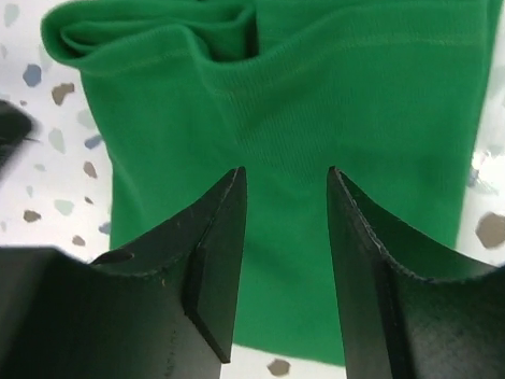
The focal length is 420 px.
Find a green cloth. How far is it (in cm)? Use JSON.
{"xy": [291, 22], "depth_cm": 17.6}
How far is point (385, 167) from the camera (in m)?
0.193
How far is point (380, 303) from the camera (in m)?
0.061
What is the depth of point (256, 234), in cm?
21.7
